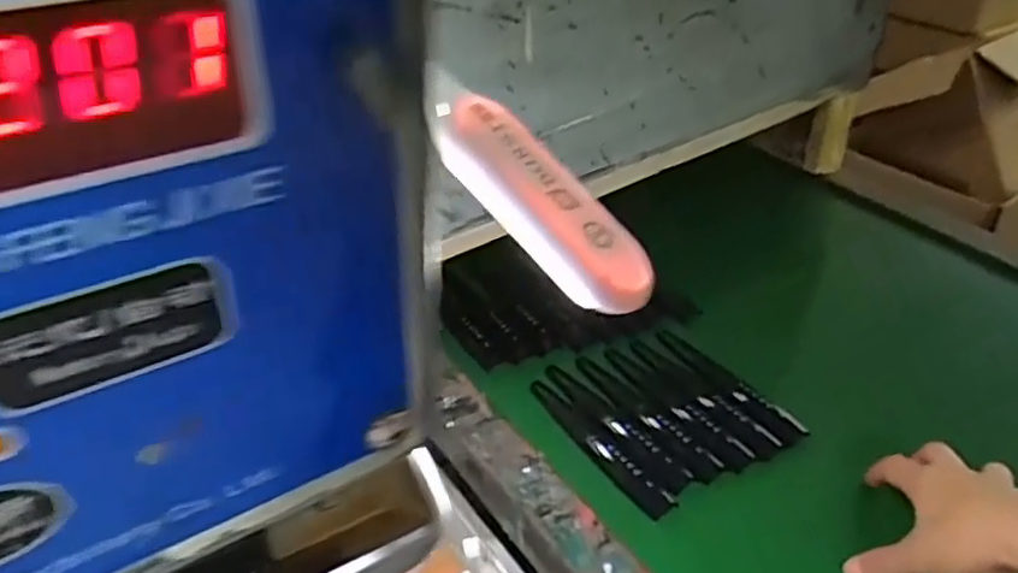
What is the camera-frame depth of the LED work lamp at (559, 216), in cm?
20.7
